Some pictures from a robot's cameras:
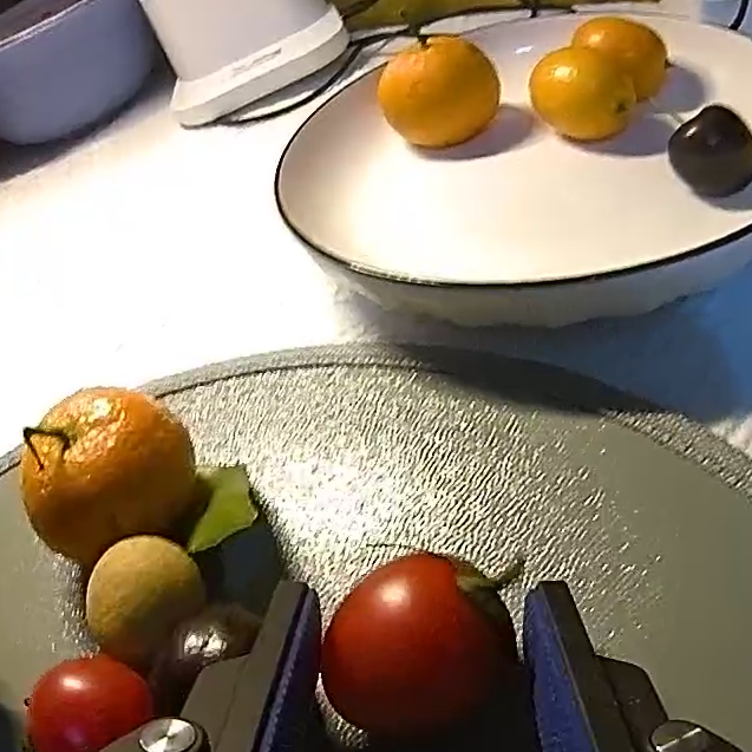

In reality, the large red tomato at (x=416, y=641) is three centimetres wide.
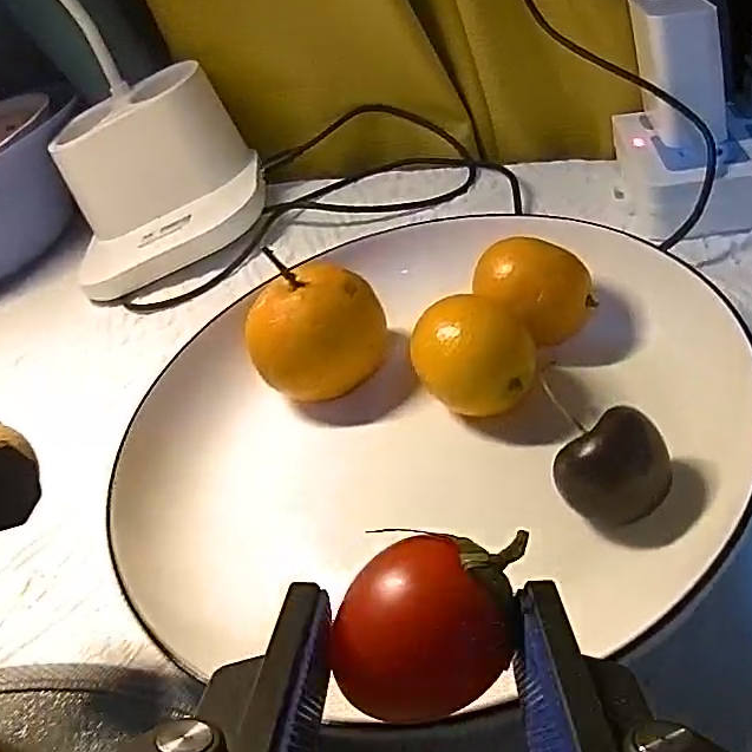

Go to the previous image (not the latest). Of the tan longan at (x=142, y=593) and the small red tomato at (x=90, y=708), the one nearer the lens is the small red tomato.
